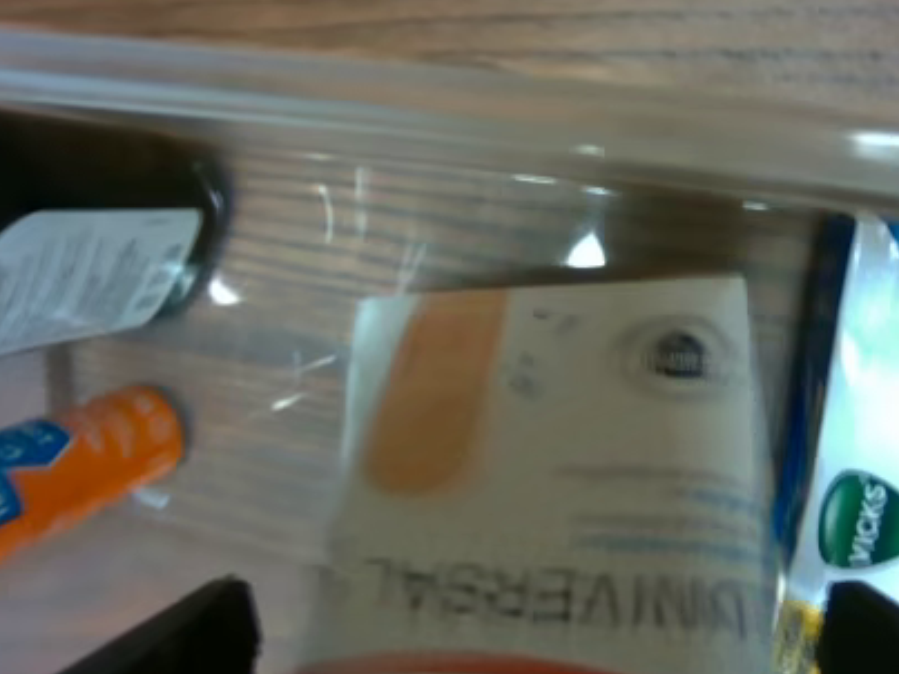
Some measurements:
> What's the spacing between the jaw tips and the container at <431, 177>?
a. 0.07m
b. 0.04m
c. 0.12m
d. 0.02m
c
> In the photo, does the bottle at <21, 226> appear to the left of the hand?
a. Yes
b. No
a
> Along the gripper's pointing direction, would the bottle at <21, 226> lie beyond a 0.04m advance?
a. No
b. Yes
b
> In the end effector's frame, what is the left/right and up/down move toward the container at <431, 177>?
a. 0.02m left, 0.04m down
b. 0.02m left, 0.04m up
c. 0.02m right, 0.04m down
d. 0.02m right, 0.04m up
b
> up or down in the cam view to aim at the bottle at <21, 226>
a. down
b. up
b
